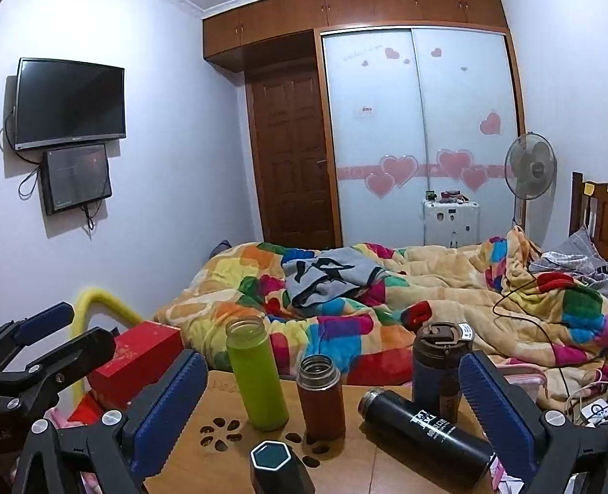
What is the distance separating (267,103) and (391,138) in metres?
1.394

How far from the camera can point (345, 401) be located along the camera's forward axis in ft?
1.481

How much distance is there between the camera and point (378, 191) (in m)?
2.231

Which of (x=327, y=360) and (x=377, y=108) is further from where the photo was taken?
(x=377, y=108)

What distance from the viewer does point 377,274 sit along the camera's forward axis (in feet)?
3.206

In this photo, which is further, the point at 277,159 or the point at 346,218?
the point at 277,159

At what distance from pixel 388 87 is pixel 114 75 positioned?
184.8 cm

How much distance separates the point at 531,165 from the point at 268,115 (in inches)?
94.13

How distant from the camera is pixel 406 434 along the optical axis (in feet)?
1.018

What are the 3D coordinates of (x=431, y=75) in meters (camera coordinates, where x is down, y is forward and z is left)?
(-1.309, 1.843, -0.908)

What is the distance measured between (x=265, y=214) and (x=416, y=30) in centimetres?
228.7

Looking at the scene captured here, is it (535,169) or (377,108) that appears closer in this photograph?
(535,169)

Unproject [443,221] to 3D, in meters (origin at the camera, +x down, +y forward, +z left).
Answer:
(-0.170, 1.714, -0.851)

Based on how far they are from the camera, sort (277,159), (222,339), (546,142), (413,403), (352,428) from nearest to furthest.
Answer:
(413,403) → (352,428) → (222,339) → (546,142) → (277,159)

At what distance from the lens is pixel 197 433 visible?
1.313ft

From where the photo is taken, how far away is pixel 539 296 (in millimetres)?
650

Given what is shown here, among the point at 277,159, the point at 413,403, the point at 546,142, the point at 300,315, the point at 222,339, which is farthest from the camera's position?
the point at 277,159

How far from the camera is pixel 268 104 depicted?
2.797m

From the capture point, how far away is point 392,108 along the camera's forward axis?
2016 millimetres

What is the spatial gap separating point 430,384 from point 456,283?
724 mm

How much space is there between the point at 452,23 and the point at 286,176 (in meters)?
2.110

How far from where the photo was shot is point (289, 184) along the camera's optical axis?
2.984 m

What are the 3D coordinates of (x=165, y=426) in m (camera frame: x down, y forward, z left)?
(0.059, 0.081, 0.048)
